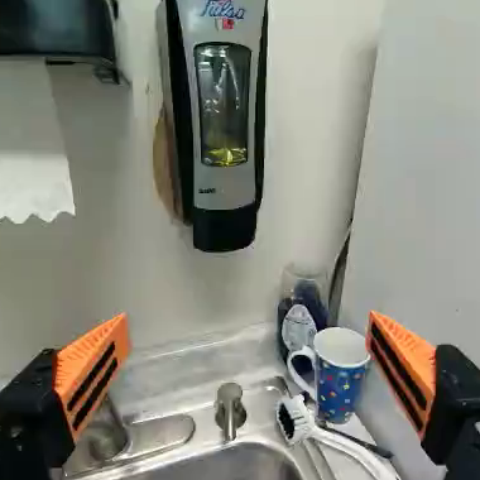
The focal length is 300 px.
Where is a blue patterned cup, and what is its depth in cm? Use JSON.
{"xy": [339, 374], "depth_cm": 45.5}
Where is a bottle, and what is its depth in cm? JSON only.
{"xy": [302, 312], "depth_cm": 51.3}
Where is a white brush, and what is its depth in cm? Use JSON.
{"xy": [354, 454], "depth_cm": 45.0}
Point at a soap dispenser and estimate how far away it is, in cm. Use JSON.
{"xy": [226, 113], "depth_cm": 33.2}
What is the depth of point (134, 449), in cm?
47.0
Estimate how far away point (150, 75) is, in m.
0.38
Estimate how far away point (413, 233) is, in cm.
38.5
